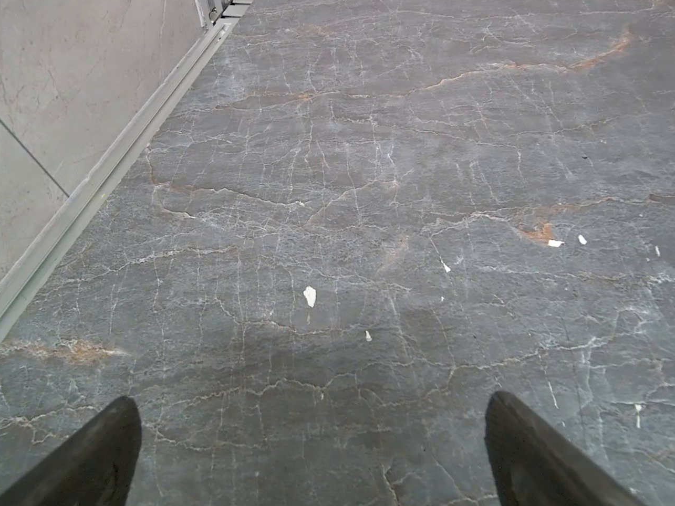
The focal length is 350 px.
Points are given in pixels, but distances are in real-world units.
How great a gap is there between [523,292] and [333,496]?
120 mm

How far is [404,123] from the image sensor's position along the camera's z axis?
0.242 metres

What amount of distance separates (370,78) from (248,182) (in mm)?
129

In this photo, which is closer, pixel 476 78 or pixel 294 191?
pixel 294 191

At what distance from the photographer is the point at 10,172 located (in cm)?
23.3

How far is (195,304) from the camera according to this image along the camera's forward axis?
7.05 inches

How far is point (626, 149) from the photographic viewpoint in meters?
0.223

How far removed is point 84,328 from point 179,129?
144 millimetres

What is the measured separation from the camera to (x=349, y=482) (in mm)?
142

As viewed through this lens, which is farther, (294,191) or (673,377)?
(294,191)

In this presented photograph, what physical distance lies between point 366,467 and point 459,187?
14.6 centimetres

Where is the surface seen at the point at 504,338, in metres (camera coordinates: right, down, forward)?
(0.074, 0.035, 0.168)

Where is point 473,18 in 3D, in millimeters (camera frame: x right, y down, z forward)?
(120, -196, 309)

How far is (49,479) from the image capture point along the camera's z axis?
64 mm

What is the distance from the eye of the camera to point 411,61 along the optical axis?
0.913 feet

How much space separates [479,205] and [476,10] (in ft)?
0.706

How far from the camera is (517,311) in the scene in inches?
6.84

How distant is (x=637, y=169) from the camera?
214 mm

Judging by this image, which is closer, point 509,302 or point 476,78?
point 509,302

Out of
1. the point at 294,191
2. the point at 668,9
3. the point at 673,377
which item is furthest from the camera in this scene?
the point at 668,9

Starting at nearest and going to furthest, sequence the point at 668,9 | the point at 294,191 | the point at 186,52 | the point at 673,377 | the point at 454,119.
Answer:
the point at 673,377
the point at 294,191
the point at 454,119
the point at 668,9
the point at 186,52

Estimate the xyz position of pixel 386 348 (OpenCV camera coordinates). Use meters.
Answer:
(0.021, 0.040, 0.166)

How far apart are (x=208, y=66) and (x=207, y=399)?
0.844ft
